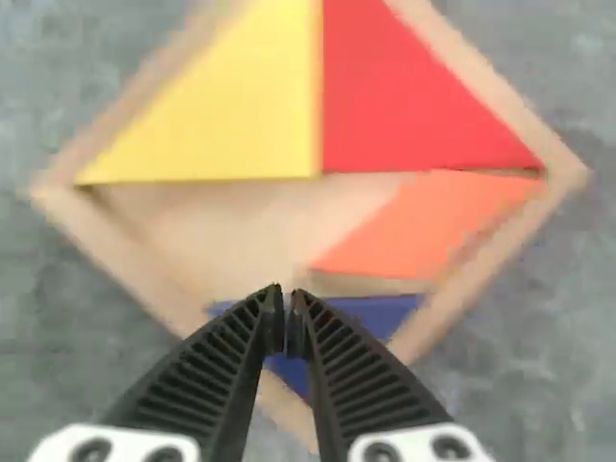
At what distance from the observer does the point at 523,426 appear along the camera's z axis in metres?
0.146

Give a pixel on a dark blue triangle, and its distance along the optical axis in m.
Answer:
(371, 312), 0.133 m

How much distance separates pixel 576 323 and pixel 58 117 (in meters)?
0.179

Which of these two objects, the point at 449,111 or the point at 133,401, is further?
the point at 449,111

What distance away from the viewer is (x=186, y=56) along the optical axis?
0.126 m

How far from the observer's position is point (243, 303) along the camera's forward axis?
0.113 m

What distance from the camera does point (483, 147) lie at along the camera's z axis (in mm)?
132

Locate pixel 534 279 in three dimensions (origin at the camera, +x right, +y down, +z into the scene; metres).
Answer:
(0.072, 0.016, 0.145)

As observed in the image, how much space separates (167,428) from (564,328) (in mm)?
129

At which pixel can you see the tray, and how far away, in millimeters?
(78, 221), 125 millimeters

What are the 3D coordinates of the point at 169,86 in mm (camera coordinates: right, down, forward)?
(-42, -42, 125)

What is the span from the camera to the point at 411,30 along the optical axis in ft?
0.424

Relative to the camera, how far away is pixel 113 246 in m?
0.126

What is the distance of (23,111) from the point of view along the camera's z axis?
132 mm

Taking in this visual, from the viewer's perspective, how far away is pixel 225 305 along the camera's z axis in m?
0.133

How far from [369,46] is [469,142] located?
41 mm

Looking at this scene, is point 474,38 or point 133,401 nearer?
point 133,401

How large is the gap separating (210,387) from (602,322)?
13.1 centimetres
